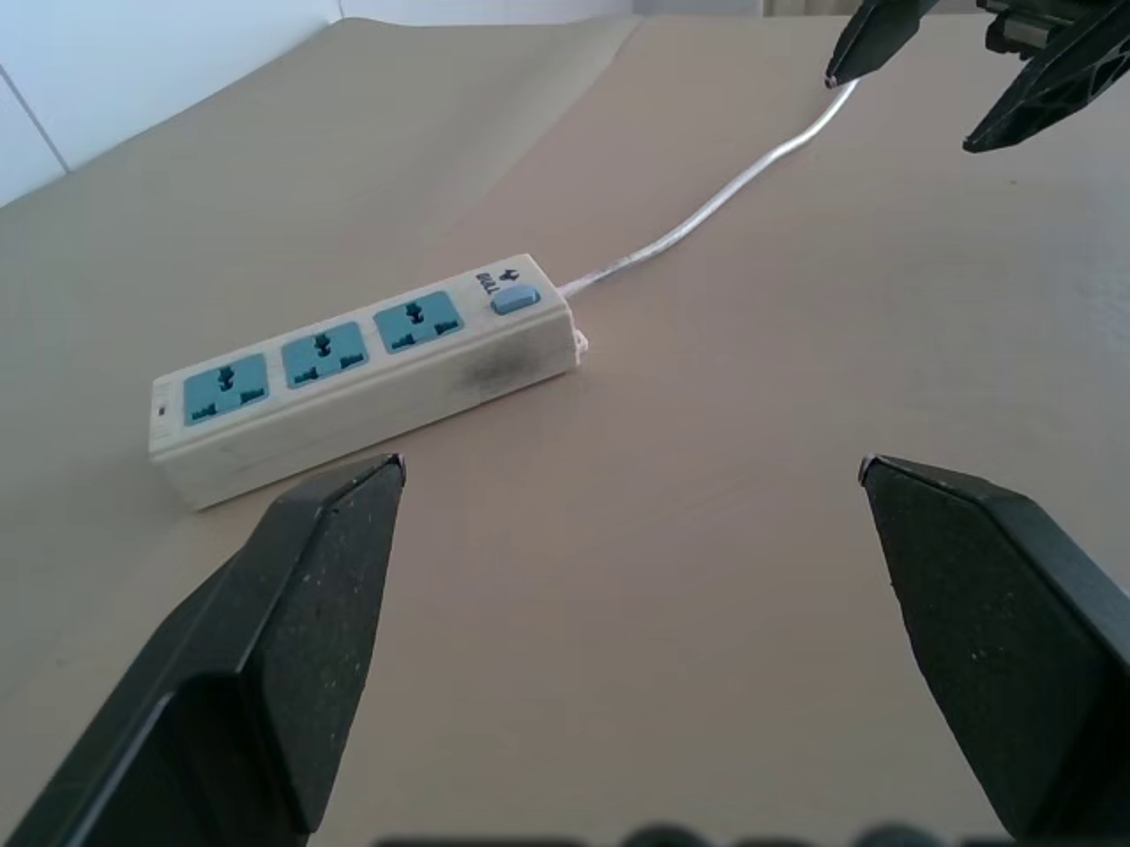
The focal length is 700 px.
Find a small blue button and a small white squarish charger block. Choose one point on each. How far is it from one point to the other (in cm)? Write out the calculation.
Small blue button: at (523, 295), depth: about 29.2 cm
Small white squarish charger block: at (253, 415), depth: about 26.6 cm
Gap across the image: about 11.4 cm
Depth gap = 29.2 - 26.6 = 2.6 cm
Straight-line distance = sqrt(gap across the image^2 + depth gap^2) = sqrt(11.4^2 + 2.6^2) = 11.7 cm
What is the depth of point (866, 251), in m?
0.355
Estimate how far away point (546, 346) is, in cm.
30.0
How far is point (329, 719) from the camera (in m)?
0.073
